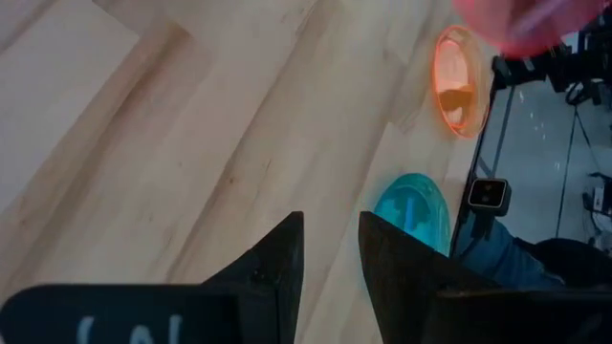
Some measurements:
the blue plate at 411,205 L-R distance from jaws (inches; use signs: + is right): 4
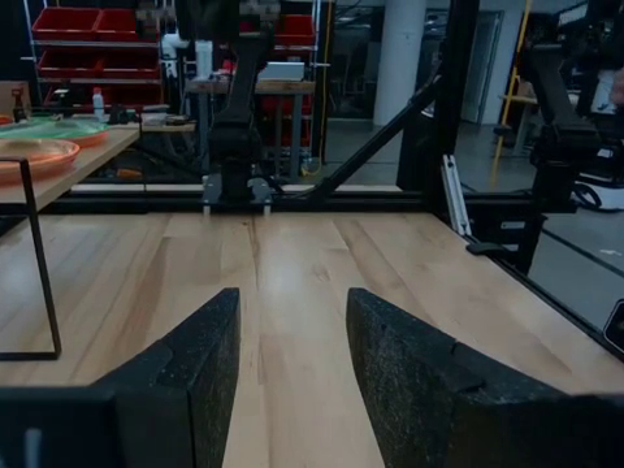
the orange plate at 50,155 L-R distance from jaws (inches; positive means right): -9
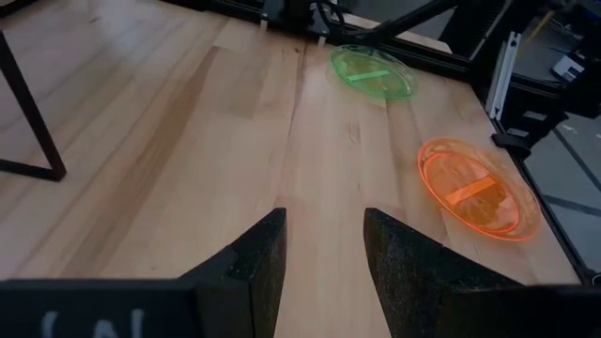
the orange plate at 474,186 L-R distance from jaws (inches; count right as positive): 8
